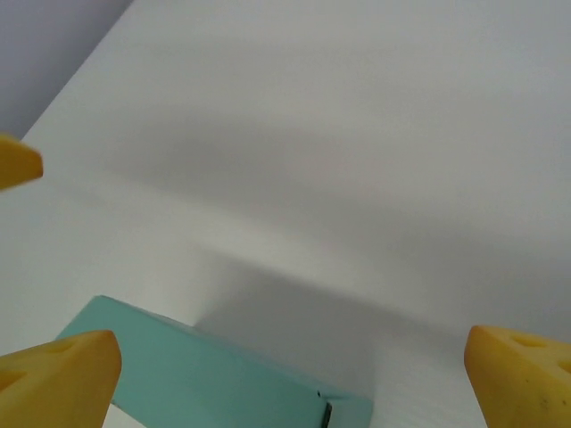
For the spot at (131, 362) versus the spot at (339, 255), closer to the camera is the spot at (131, 362).
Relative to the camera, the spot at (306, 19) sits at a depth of 42 cm.
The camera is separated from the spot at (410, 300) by 23 cm.
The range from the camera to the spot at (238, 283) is 29 cm.
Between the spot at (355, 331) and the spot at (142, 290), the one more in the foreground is the spot at (355, 331).
